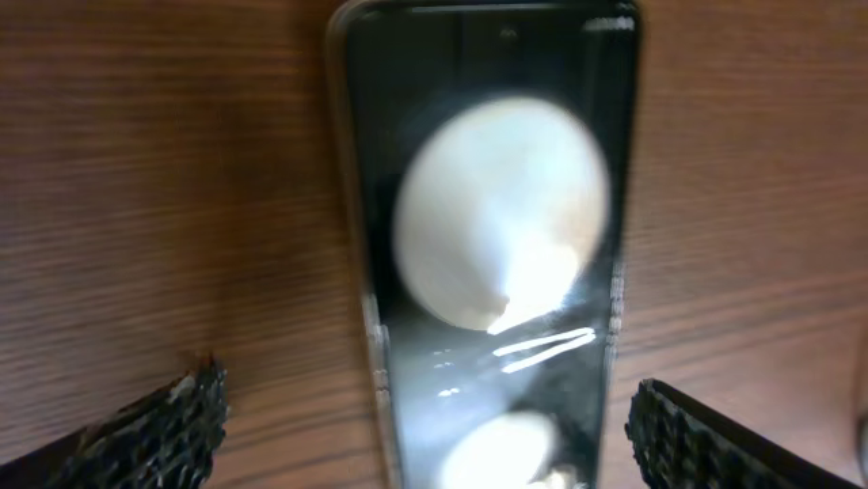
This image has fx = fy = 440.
[request] The phone: how far in front of the fingers, along the direction the hand points (metres)?
[reply] 0.024 metres
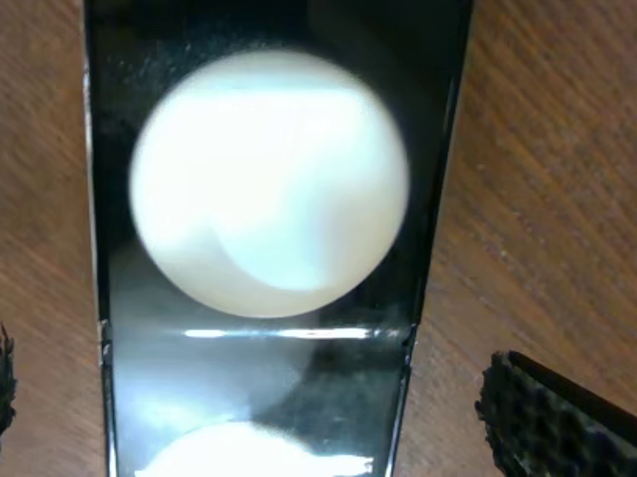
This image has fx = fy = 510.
[request] The phone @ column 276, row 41: how far in front of the fingers, along the direction the hand points (metres)?
[reply] 0.030 metres
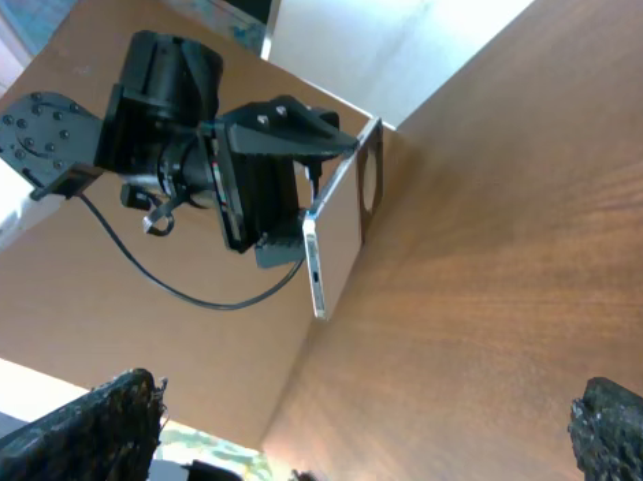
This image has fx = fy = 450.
[request] The phone: how far in front of the fingers, along the direction the hand points (metres)?
[reply] 0.185 metres
